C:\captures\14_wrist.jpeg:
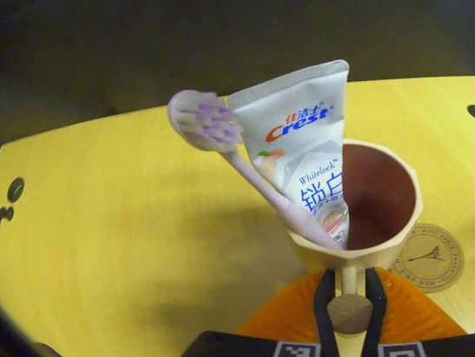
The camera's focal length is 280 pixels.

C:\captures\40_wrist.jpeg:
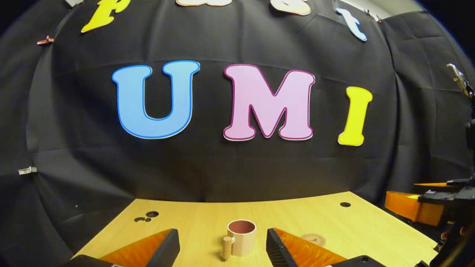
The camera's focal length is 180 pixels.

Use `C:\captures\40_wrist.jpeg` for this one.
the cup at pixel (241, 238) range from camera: 35.5 cm
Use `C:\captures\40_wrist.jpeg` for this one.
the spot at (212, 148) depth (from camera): 64.5 cm
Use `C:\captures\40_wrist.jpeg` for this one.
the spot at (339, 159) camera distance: 73.0 cm
